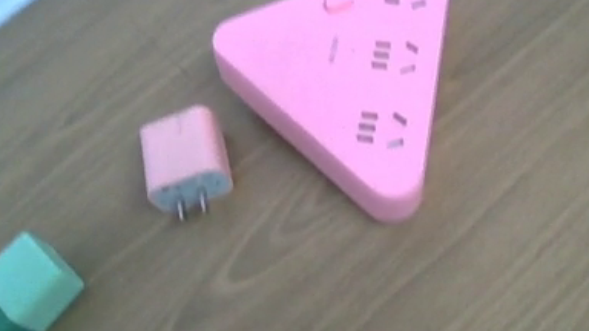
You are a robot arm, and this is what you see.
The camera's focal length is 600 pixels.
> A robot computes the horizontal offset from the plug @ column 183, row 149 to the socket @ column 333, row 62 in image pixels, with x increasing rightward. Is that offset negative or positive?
Positive.
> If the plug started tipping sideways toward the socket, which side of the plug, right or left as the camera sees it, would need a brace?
Right.
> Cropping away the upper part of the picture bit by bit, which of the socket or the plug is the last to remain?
The plug.
